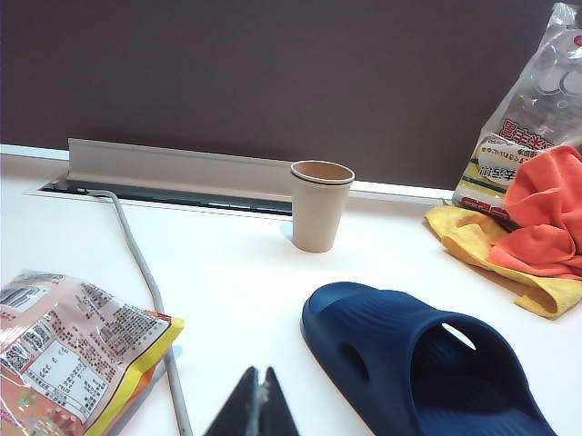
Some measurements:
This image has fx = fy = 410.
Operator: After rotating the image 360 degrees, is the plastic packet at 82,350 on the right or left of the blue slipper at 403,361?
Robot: left
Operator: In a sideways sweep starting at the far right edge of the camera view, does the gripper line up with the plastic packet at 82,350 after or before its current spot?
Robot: after
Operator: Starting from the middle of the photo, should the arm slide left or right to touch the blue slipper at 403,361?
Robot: right
